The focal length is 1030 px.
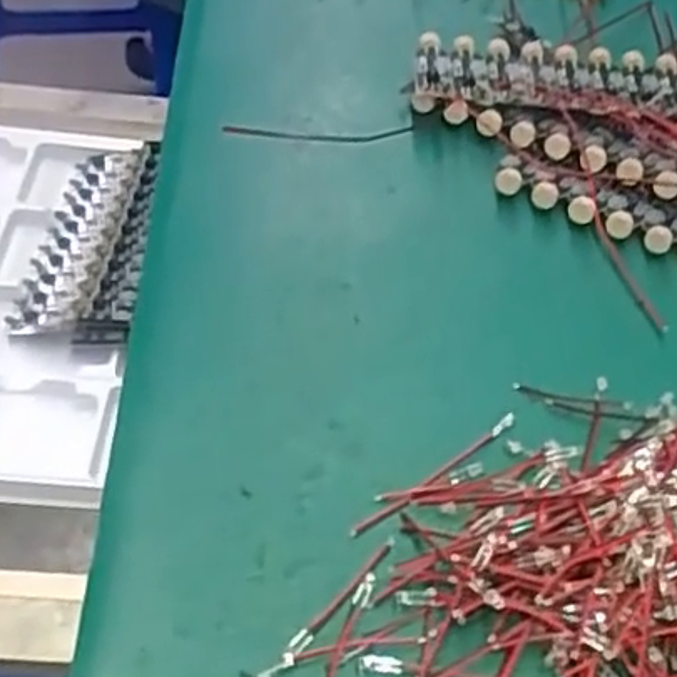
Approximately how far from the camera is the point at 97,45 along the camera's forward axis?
1.46 metres

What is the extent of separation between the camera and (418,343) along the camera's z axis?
0.37 metres

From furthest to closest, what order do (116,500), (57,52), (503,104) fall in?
(57,52)
(503,104)
(116,500)

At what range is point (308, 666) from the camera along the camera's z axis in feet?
0.96

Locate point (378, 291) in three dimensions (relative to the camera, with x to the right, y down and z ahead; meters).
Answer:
(0.015, -0.017, 0.382)

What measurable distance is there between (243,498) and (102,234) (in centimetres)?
35.2

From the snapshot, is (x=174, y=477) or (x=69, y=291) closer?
(x=174, y=477)

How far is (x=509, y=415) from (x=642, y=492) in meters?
0.05

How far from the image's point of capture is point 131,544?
31.4cm

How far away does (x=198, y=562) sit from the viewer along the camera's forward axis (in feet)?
1.02

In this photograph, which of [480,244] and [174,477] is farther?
[480,244]

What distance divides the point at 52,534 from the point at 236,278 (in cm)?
22.7

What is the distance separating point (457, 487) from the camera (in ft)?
1.08

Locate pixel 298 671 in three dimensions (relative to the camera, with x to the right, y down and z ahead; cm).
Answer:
(-1.1, 9.2, 29.0)

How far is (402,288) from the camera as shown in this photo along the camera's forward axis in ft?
1.26

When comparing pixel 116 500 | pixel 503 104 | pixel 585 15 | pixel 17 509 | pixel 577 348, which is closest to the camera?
pixel 116 500

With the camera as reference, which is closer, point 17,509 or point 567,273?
point 567,273

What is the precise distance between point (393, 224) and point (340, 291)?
1.58 inches

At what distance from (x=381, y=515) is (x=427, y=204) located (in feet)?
0.46

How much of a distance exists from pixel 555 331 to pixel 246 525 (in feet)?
0.43

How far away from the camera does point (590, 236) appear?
39.7cm

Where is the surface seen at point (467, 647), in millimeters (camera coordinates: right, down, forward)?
(36, 87, 293)

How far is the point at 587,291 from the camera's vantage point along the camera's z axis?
0.38 metres
